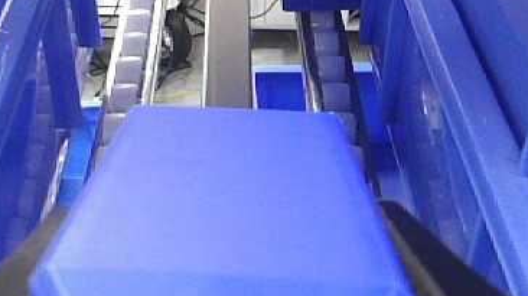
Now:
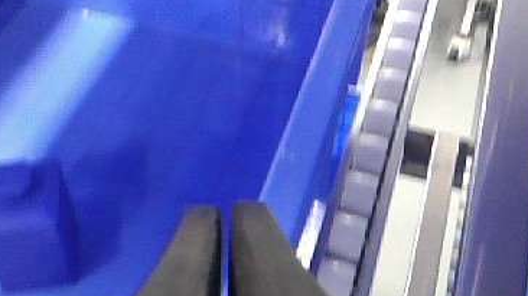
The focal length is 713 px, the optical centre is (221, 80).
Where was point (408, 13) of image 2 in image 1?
out of view
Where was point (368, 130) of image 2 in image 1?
[120, 82]
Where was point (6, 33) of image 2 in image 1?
out of view
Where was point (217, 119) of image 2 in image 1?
out of view
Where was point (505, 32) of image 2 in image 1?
out of view
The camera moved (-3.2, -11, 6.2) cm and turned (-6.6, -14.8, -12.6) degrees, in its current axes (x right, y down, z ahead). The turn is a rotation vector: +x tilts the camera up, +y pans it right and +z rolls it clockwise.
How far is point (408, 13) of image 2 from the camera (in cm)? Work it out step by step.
In image 1: out of view, so can't triangulate
Depth by eye ~ 65.7 cm
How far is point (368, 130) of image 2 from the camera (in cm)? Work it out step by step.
In image 1: (120, 82)
Lens distortion: small
Corrected for the turn = (120, 82) rotated by (6.6, 14.8, 12.6) degrees = (315, -2)
Shift in y = -2 - 130 = -132 px
Pixels from centre = -2 - 80 = -82 px
Depth = (focal length * move down - pixels from centre * move ahead) / shift = (713 * (-11) - (-82) * 6.2) / (-132) = (-7843 - (-508.4)) / (-132) = -7334.6 / (-132) = 55.6 cm
